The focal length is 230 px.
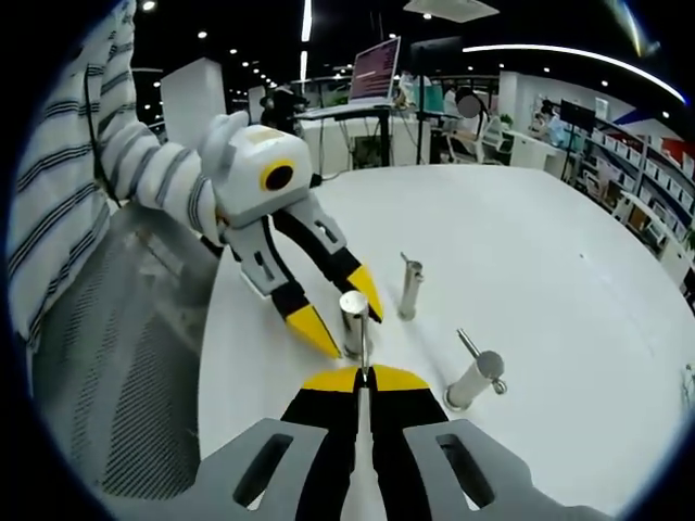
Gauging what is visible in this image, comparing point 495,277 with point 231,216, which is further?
point 495,277

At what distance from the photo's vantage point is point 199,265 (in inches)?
10.46

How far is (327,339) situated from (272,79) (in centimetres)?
605.4

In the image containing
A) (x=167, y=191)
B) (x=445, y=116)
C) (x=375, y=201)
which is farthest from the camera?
(x=445, y=116)

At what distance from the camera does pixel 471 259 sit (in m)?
0.28

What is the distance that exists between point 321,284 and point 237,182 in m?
0.15

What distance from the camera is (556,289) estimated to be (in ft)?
0.74

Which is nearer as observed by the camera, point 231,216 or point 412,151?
point 231,216

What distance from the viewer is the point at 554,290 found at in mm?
225

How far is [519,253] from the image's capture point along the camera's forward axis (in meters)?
0.29

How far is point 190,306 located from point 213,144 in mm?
202

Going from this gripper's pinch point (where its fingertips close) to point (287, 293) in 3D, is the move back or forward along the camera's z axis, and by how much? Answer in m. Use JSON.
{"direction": "forward", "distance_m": 0.034}

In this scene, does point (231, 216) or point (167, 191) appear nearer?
point (231, 216)

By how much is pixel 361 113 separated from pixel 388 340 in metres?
0.67

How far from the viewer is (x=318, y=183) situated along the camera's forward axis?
19.60 inches

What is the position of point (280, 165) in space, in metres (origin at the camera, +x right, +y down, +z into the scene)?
(-0.051, -0.065, 0.134)

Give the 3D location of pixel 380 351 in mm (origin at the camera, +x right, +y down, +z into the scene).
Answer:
(19, 75, 191)

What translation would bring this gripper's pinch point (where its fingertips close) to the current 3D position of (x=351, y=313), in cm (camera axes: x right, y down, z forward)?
(-0.9, -3.1, 2.2)

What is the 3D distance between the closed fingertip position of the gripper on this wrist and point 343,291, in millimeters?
80

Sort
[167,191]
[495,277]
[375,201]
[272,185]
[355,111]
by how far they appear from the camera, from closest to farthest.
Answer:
[272,185] < [167,191] < [495,277] < [375,201] < [355,111]

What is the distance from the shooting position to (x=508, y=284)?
0.24 m

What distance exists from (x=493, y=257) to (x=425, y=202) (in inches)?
7.12

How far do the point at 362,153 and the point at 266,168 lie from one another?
2129 mm

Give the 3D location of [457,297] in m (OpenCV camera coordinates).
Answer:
(0.107, 0.036, 0.232)

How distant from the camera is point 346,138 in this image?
1.80 meters

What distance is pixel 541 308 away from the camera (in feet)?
0.68

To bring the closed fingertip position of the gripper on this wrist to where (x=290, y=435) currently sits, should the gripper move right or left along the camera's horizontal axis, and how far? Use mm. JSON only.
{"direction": "left", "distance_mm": 23}
